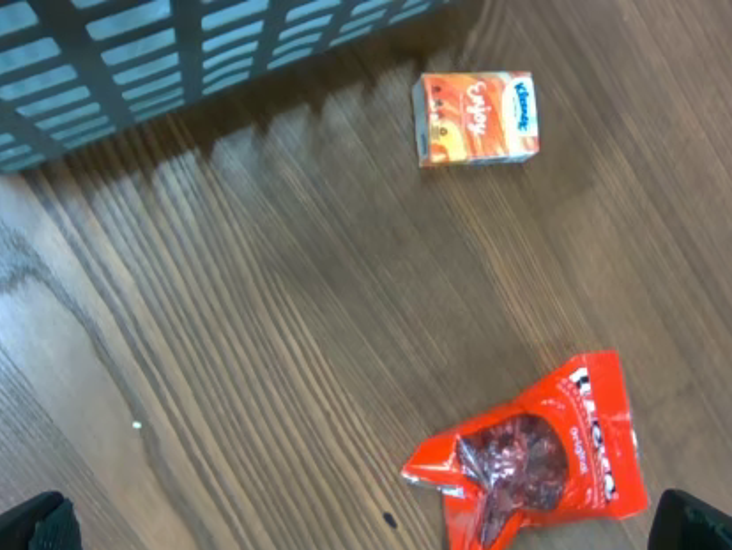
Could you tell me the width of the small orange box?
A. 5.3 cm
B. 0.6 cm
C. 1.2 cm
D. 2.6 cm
A

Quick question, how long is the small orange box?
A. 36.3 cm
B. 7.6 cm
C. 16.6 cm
B

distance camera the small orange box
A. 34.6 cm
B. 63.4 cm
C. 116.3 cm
A

